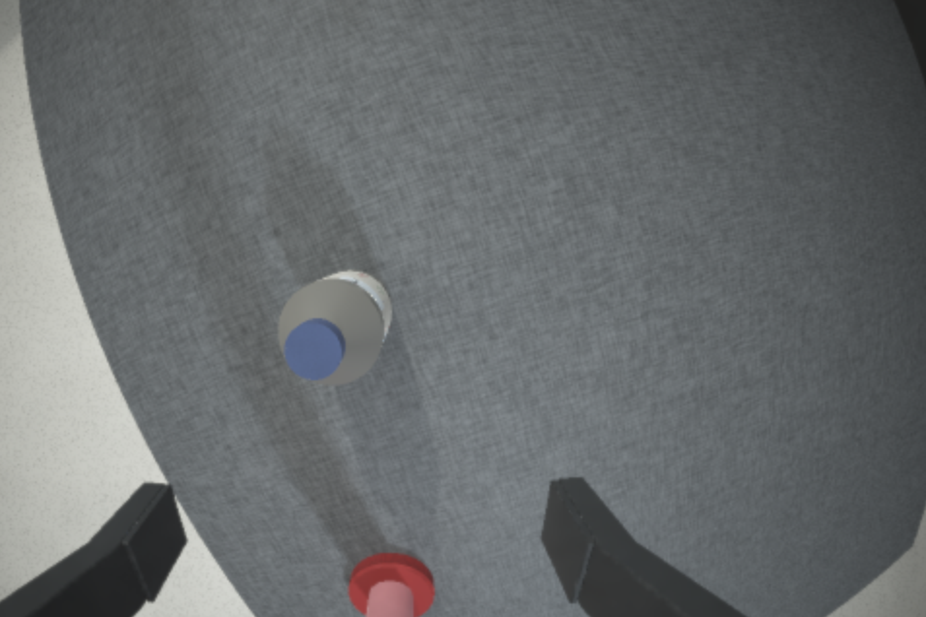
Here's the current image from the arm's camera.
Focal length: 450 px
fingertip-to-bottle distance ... 14.9cm.
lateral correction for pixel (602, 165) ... Right.
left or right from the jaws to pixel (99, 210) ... Left.
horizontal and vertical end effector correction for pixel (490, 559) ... 11.1cm to the right, 24.3cm down.
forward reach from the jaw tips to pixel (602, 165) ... 25.5cm.
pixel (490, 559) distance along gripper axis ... 25.1cm.
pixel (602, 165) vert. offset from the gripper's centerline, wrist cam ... 13.8cm up.
